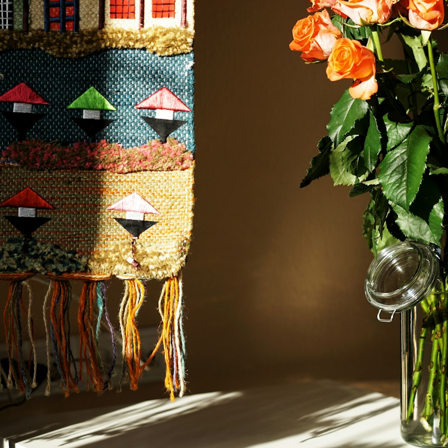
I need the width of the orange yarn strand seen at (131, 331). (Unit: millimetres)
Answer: 21 mm
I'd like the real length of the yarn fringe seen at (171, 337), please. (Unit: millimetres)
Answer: 143 mm
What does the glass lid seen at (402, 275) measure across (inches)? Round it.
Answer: 4 in
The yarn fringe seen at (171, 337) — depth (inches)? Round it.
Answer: 63 in
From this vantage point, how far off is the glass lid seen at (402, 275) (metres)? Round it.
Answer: 1.53 m
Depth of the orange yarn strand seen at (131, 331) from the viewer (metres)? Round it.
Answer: 1.60 m
